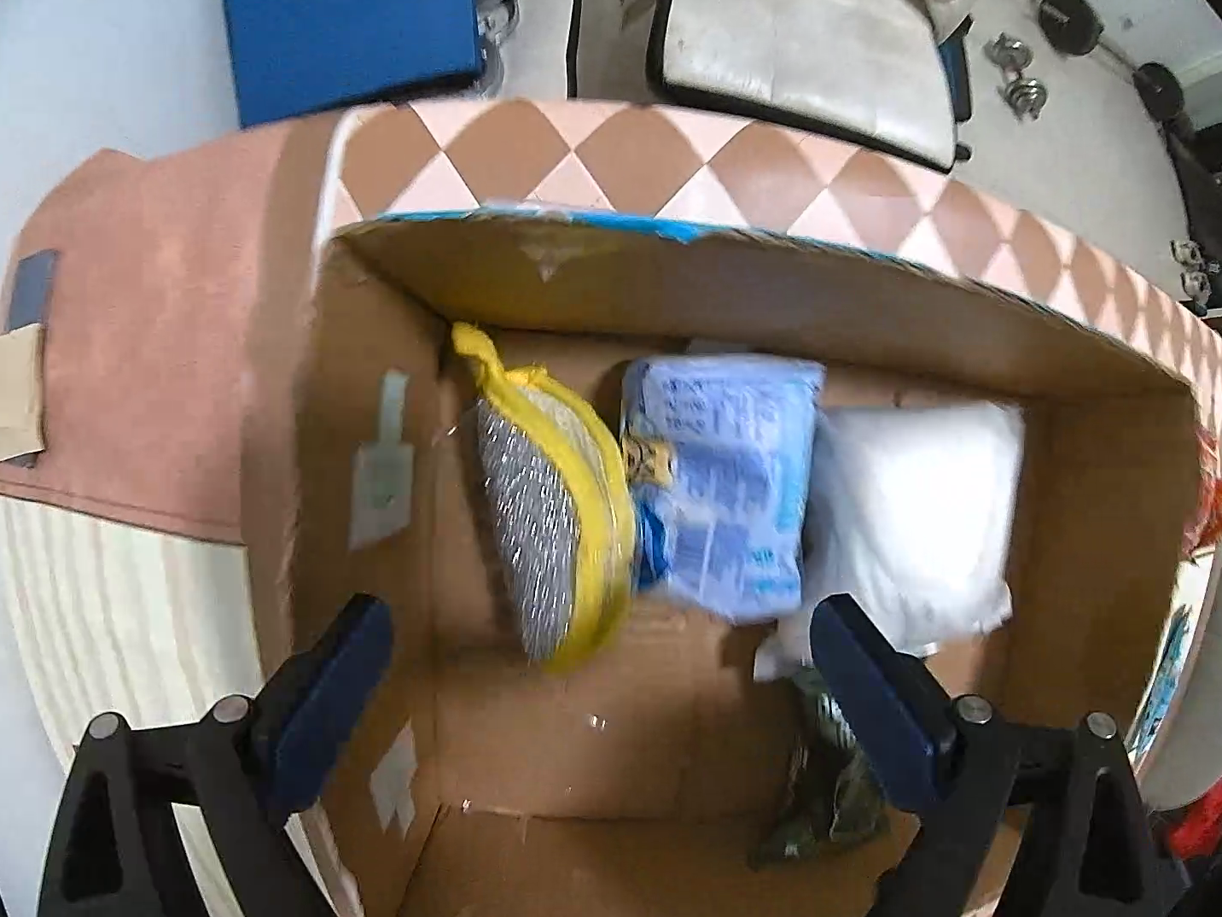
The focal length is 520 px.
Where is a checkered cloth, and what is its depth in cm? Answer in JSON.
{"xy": [682, 149], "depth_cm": 21.5}
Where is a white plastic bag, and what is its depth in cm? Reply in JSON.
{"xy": [912, 508], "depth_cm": 17.0}
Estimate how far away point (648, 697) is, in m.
0.219
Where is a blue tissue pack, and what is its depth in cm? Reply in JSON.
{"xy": [724, 482], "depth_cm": 17.4}
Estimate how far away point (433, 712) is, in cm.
21.0
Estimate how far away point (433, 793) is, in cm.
20.2
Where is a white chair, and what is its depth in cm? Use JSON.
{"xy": [801, 30], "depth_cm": 49.4}
